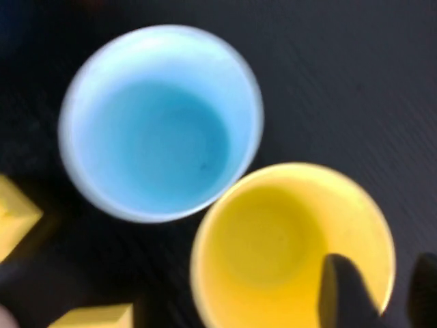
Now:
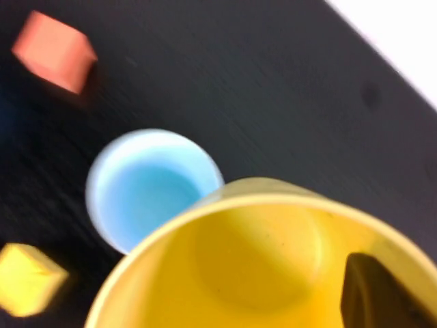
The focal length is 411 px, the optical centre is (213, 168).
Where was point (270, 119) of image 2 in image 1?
[318, 42]
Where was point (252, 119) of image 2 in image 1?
[294, 39]
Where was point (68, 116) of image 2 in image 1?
[59, 15]
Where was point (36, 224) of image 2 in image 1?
[12, 147]
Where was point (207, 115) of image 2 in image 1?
[236, 29]
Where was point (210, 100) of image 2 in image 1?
[242, 10]
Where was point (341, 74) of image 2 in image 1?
out of view
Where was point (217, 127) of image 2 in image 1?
[247, 46]
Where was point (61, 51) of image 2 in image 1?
out of view
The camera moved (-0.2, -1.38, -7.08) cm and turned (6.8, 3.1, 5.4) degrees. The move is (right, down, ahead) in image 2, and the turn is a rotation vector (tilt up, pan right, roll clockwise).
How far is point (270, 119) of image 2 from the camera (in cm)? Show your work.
In image 1: (318, 42)
Lens distortion: small
Without the rotation = (318, 42) rotated by (-6.8, -3.1, -5.4) degrees = (282, 87)
Parallax in y = 87 - 119 = -32 px
Pixels from centre = 87 - 168 = -81 px
Depth = (focal length * move down - pixels from centre * move ahead) / parallax = (411 * (-1.38) - (-81) * (-7.08)) / (-32) = (-567.18 - 573.48) / (-32) = -1140.66 / (-32) = 35.6 cm
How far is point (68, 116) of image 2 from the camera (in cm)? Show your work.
In image 1: (59, 15)
Lens distortion: small
Without the rotation = (59, 15) rotated by (-6.8, -3.1, -5.4) degrees = (27, 81)
Parallax in x = 27 - 68 = -41 px
Pixels from centre = 27 - 213 = -186 px
Depth = (focal length * move right - pixels from centre * move ahead) / parallax = (411 * (-0.2) - (-186) * (-7.08)) / (-41) = (-82.2 - 1316.88) / (-41) = -1399.08 / (-41) = 34.1 cm
